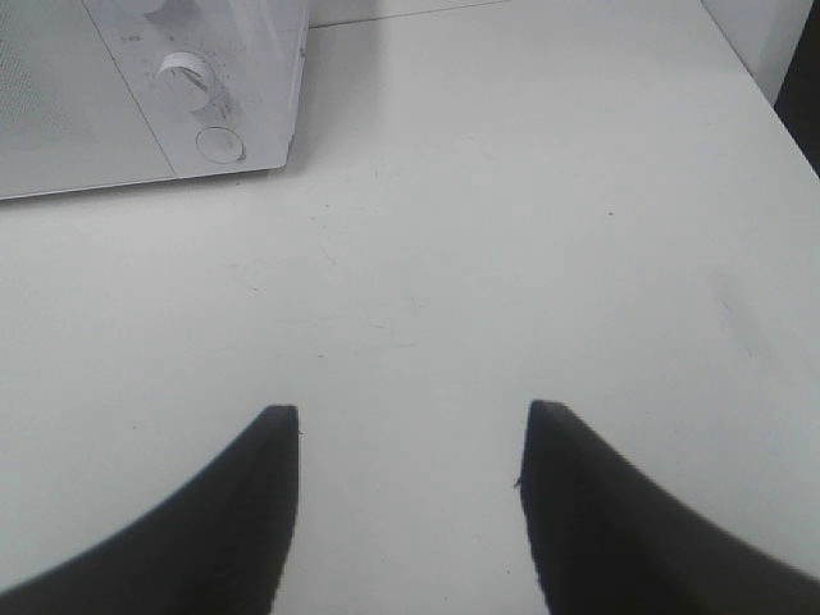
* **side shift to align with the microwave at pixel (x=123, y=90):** 19.9 centimeters to the left
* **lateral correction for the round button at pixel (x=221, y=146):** Left
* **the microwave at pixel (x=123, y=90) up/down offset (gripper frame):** 3.6 centimeters up
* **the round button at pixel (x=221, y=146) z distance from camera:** 50.9 centimeters
